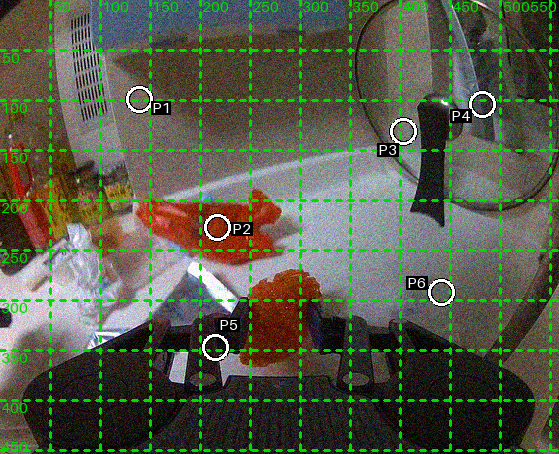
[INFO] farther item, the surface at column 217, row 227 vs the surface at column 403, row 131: The surface at column 403, row 131
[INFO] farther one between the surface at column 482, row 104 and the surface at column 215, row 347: The surface at column 482, row 104
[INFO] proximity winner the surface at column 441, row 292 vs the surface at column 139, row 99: The surface at column 441, row 292
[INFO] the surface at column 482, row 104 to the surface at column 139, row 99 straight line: 49.6 cm
